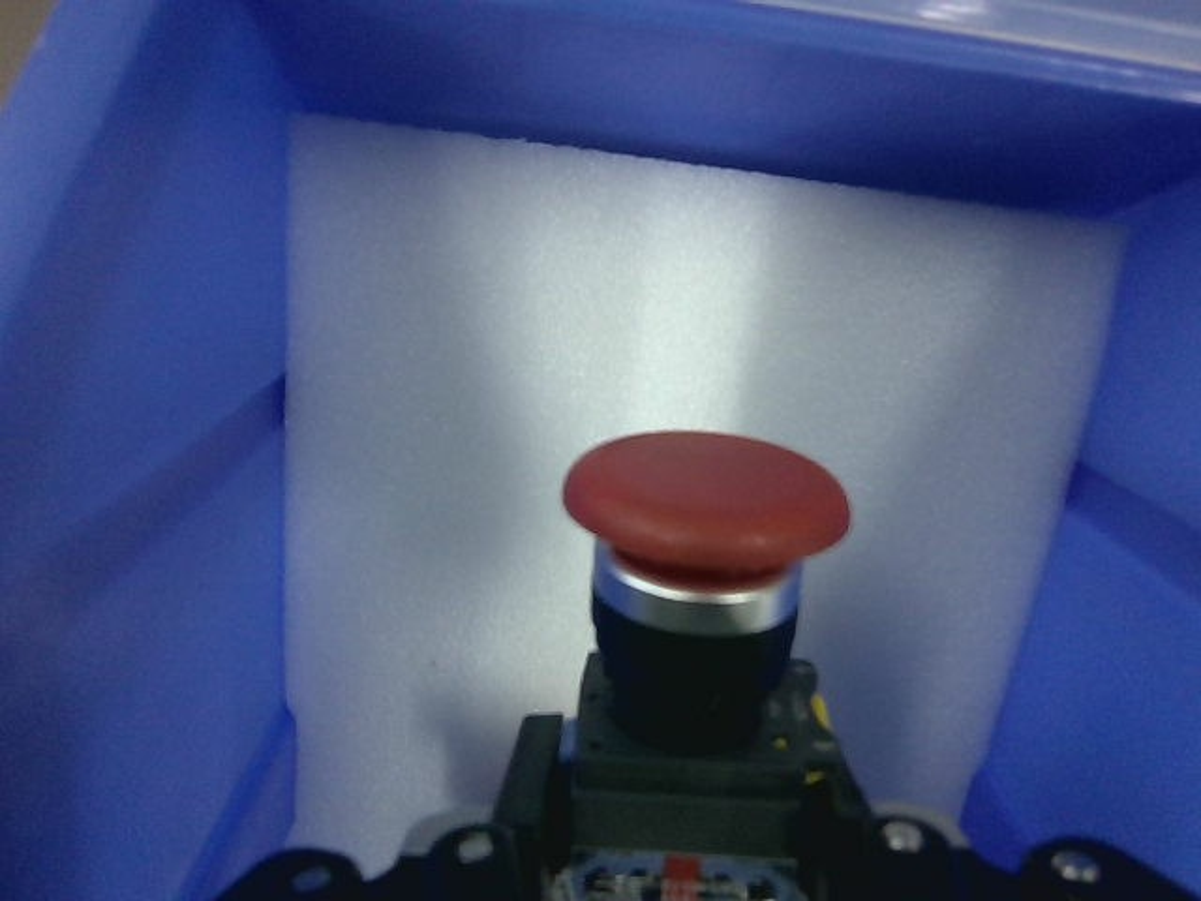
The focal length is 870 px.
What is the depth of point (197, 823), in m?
0.174
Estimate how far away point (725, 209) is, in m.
0.190
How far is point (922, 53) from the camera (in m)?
0.148
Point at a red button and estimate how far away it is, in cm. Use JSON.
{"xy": [695, 507], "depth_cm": 13.3}
